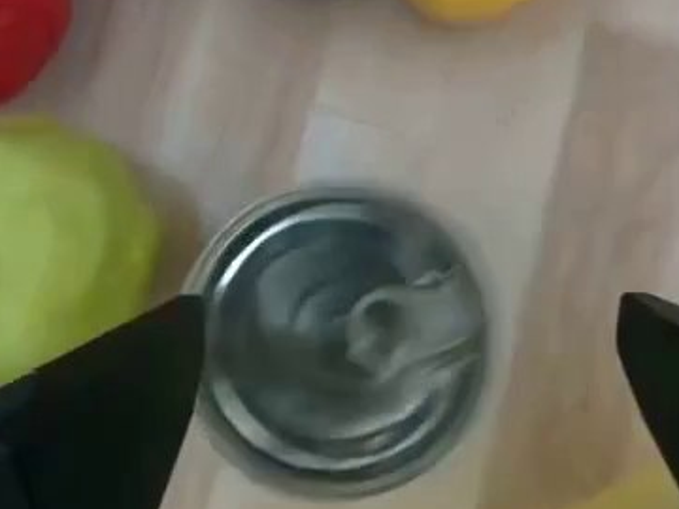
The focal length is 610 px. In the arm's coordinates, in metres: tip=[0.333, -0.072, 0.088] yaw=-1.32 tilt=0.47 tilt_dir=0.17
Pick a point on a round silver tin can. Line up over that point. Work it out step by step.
Round silver tin can: pixel (332, 278)
Where the gripper would land: (396, 312)
Error right in the picture: about -0.016 m
Error up in the picture: about 0.009 m
Picture right, in the arm's axes = (cos(yaw), sin(yaw)) = (cos(-1.32), sin(-1.32)) = (0.248, -0.969)
Picture up, in the arm's axes = (-sin(yaw), cos(yaw)) = (0.969, 0.248)
Move = error right * picture right + error up * picture up = -0.016 * (0.248, -0.969) + 0.009 * (0.969, 0.248) = (0.005, 0.018) m
New position = tip + move = (0.333, -0.072) + (0.005, 0.018) = (0.338, -0.054) m
Length of the move = sqrt(0.005^2 + 0.018^2) = 0.019 m
Lined up to begin with (within 0.02 m)? 0.019 < 0.02, so yes
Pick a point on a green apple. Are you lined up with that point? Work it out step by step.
Green apple: pixel (2, 236)
Where the gripper would land: (396, 312)
Error right in the picture: about -0.090 m
Error up in the picture: about 0.018 m
Picture right, in the arm's axes = (cos(yaw), sin(yaw)) = (cos(-1.32), sin(-1.32)) = (0.248, -0.969)
Picture up, in the arm's axes = (-sin(yaw), cos(yaw)) = (0.969, 0.248)
Move = error right * picture right + error up * picture up = -0.090 * (0.248, -0.969) + 0.018 * (0.969, 0.248) = (-0.005, 0.092) m
New position = tip + move = (0.333, -0.072) + (-0.005, 0.092) = (0.328, 0.020) m
Length of the move = sqrt((-0.005)^2 + 0.092^2) = 0.092 m
Lined up (within 0.02 m)? 0.092 >= 0.02, so no
